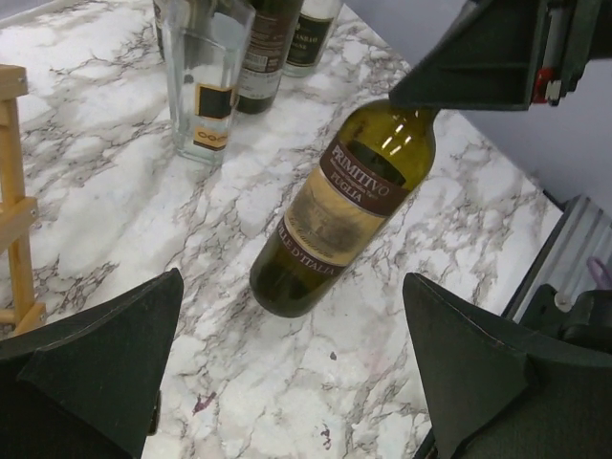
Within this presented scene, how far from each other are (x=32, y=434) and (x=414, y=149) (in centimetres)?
24.4

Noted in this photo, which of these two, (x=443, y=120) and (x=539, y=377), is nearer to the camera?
(x=539, y=377)

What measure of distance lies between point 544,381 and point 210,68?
33.1cm

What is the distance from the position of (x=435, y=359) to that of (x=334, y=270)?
0.198m

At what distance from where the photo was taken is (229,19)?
0.959ft

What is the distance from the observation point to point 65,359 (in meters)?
0.079

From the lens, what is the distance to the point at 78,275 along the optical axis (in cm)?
38.3

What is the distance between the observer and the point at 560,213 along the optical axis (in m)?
0.619

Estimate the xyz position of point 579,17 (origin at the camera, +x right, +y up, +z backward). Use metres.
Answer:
(0.134, 0.107, -0.184)

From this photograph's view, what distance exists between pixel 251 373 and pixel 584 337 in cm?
35.4

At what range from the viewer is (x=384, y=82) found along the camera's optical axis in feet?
2.000

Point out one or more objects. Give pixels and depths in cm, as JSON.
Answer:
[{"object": "bottle", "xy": [335, 211], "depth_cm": 27.5}]

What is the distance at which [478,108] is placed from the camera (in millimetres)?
226

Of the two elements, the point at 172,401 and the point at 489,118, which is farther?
the point at 489,118

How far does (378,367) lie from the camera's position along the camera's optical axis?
0.439 m

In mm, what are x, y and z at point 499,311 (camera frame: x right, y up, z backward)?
(264, -107, -515)

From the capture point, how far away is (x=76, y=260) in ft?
1.272

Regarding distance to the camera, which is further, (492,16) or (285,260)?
(285,260)
